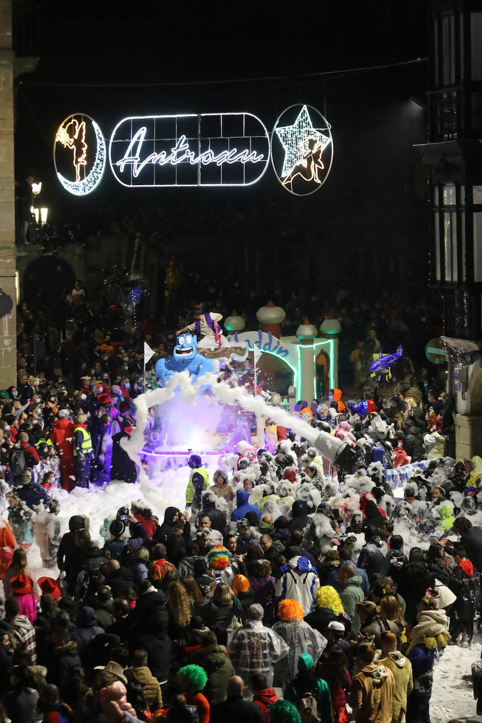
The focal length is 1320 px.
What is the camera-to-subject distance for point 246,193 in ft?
120

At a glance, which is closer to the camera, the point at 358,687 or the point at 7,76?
the point at 358,687

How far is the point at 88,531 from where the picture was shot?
45.9 ft

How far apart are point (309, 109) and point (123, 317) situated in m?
6.77

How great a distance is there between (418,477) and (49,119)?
2224 centimetres

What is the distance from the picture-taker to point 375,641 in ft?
37.3

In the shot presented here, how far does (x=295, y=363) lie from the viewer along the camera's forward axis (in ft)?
80.1

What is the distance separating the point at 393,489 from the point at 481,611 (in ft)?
17.8

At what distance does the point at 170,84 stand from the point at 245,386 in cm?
1512

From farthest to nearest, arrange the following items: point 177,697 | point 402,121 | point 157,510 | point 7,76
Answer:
point 402,121
point 7,76
point 157,510
point 177,697

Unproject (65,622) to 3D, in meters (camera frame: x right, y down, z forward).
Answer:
(-1.52, 2.26, 11.40)

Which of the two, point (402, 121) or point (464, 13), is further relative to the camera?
point (402, 121)

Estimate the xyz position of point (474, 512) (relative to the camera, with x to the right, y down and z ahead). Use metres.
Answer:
(2.95, 1.91, 16.65)

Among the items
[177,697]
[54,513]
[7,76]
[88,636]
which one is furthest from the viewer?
[7,76]

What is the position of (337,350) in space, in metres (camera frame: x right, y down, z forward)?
(2.05, -0.23, 27.86)

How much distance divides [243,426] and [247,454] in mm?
1826

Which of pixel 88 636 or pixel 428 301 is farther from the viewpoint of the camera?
pixel 428 301

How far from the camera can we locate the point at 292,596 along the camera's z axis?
13.1m

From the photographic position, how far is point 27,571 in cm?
1291

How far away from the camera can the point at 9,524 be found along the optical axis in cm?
1654

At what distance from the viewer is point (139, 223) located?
34.6 m

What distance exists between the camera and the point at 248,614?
449 inches

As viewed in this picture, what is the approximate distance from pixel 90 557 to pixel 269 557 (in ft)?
6.04
